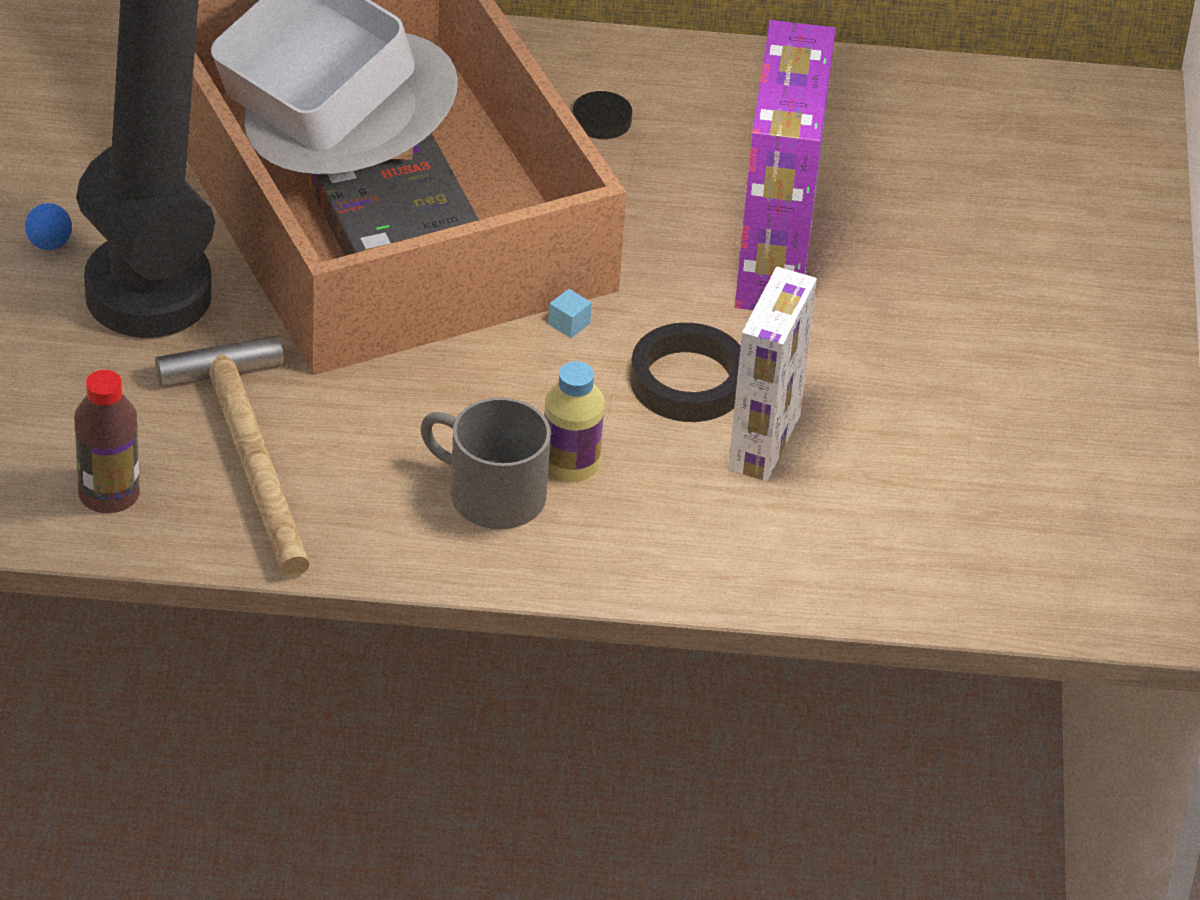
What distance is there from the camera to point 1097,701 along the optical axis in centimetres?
427.2

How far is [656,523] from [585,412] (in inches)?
4.53

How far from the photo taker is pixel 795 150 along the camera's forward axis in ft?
11.740

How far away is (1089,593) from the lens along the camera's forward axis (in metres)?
3.486

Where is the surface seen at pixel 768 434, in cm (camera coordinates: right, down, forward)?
(14.5, -1.3, 352.2)

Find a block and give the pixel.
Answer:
(569, 313)

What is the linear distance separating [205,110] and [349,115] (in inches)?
5.15

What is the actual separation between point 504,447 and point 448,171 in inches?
13.85

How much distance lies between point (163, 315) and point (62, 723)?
1003 mm

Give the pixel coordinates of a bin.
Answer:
(313, 64)

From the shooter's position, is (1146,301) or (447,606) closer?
(447,606)

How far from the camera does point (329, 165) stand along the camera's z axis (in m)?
3.699

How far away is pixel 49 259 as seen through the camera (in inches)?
146.32

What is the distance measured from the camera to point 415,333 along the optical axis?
143.58 inches

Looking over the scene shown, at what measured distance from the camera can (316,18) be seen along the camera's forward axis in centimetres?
382.4

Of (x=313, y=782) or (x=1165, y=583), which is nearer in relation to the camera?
(x=1165, y=583)

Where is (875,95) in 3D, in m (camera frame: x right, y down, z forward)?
(0.266, -0.342, 3.944)

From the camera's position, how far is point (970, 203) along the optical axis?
3838 millimetres
